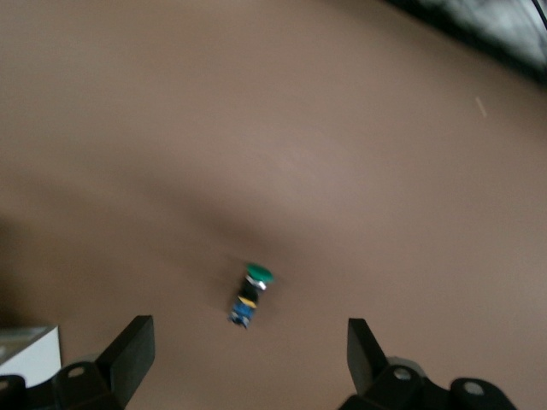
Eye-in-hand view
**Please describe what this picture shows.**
The picture shows a small, multicoloured object with a green top and a blue lower part on a plain brownish surface, with two black gripper fingers at the lower edge and part of a white object at the left.

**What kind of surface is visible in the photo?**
A plain, smooth brownish surface.

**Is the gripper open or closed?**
It is open.

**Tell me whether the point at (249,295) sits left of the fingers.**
Yes

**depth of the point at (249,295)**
Approximately 17.3 inches.

